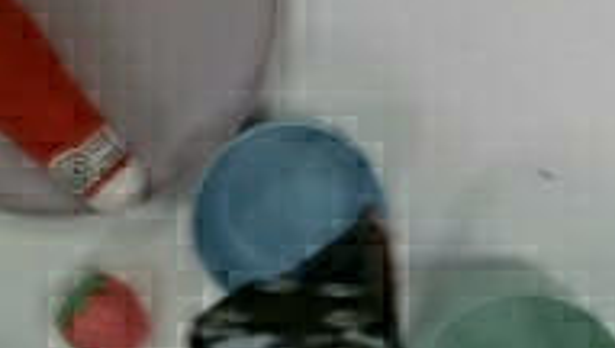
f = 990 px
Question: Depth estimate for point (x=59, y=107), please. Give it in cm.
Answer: It's roughly 50.2 cm from the lens.

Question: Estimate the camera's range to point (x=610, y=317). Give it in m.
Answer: 0.565 m from the camera.

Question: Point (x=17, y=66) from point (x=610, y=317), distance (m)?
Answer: I'd say 0.348 m.

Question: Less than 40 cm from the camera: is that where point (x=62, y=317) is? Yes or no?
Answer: No

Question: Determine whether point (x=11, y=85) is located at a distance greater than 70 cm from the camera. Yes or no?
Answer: No

